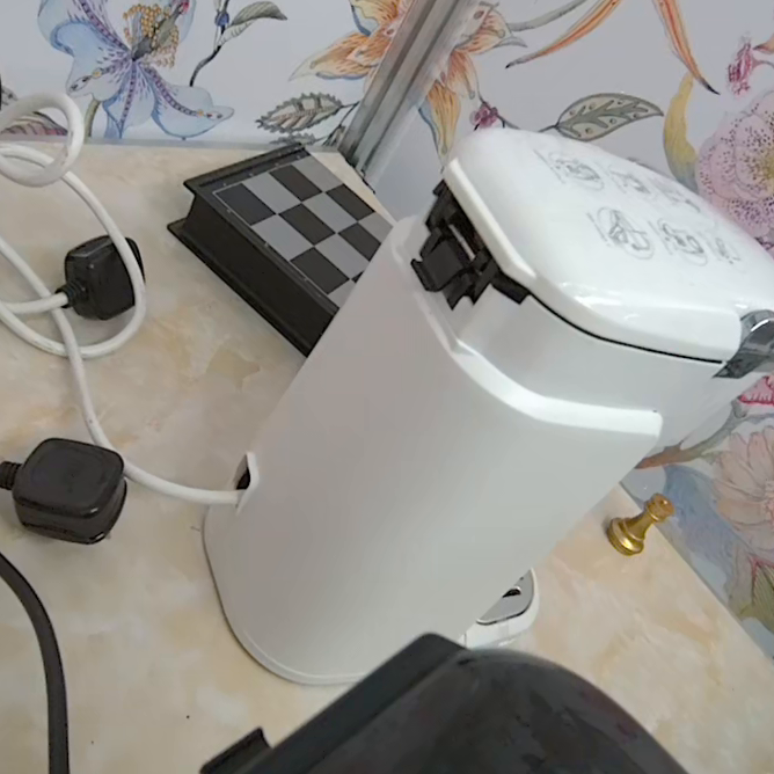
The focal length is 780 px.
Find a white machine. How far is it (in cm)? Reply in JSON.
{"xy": [562, 321], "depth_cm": 24.9}
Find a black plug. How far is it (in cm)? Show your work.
Pixel: (67, 490)
Edges: (15, 474), (122, 505)
Apparent size = √((122 - 15)² + (505 - 474)²) = 111 px
Actual size ≈ 4.8 cm
Distance = focal length · actual size / apparent size = 780 · 4.8 / 111 = 33.7 cm
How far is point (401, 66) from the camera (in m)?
0.773
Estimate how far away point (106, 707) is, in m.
0.329
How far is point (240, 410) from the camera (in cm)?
48.1
